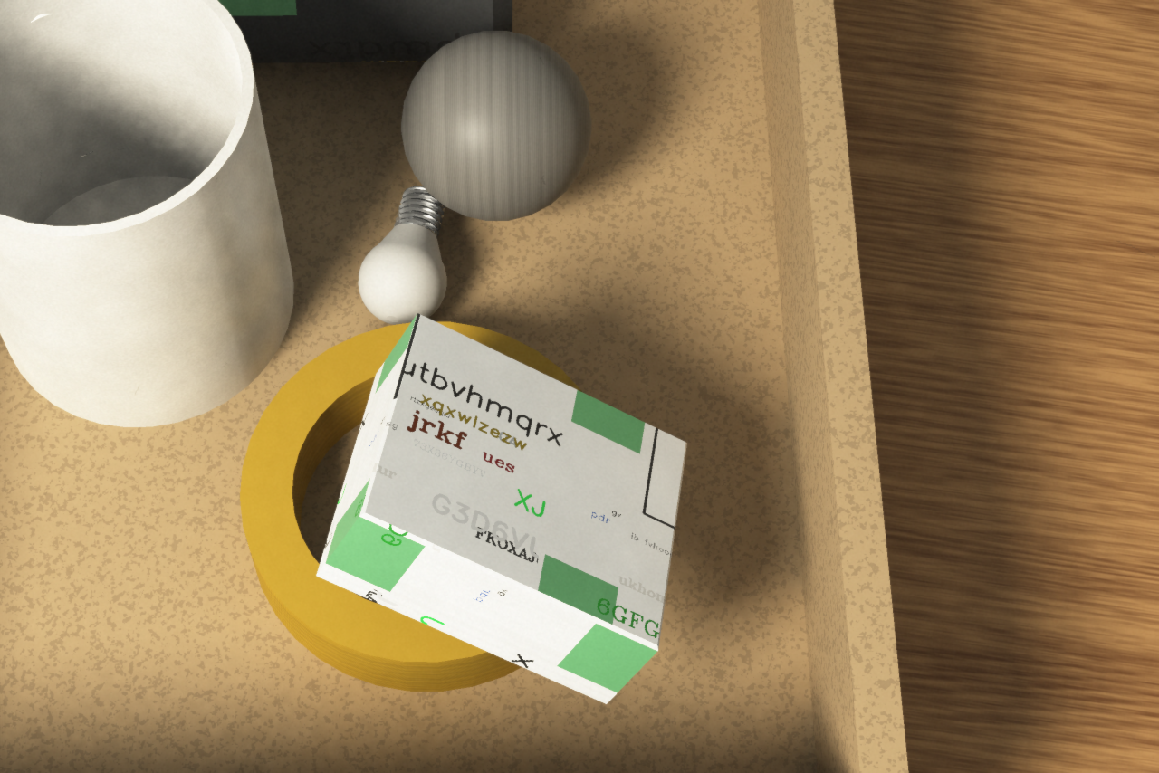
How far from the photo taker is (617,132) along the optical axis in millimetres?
683

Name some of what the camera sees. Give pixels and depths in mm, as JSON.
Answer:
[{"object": "box", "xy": [509, 511], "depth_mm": 535}, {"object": "ball", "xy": [496, 126], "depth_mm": 611}]

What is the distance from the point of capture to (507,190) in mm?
620

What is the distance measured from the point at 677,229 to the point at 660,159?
26mm

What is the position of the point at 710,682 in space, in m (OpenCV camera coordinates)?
(0.037, 0.083, 0.599)

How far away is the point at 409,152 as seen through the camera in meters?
0.630

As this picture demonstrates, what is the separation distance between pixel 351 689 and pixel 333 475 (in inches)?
2.60

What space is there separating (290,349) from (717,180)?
0.476 ft

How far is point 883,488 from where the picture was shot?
0.631m

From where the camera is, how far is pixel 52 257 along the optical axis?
0.545 m

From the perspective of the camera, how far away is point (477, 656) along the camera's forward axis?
57.7 cm

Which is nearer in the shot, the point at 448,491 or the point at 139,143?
the point at 448,491

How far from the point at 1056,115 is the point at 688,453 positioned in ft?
0.573

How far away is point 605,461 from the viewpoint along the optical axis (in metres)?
0.563

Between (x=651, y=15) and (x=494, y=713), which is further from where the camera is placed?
(x=651, y=15)

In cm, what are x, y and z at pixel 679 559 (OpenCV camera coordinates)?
(2.9, 5.0, 61.5)

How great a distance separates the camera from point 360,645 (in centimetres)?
57.6

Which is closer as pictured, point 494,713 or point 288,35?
point 494,713
